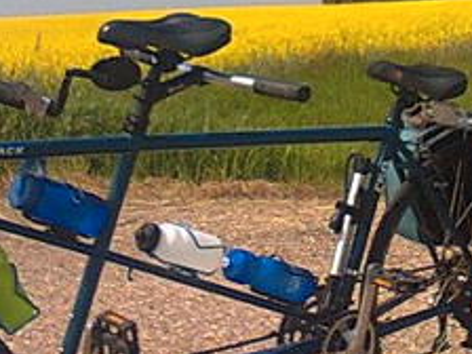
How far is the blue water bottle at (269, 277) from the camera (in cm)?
420.7
